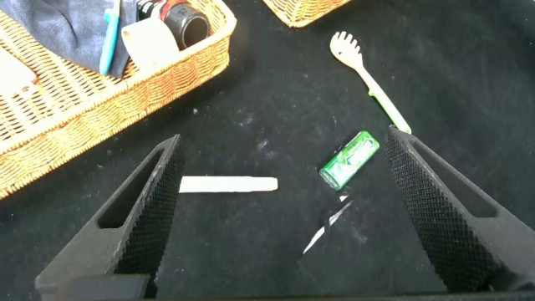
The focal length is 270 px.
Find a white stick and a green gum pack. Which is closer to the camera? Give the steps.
White stick: at (227, 185), depth ≈ 28.6 cm
Green gum pack: at (349, 158), depth ≈ 31.8 cm
Compare the depths: 28.6 < 31.8
Closer: white stick
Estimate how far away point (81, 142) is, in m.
0.268
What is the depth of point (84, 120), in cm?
24.4
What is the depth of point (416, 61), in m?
0.425
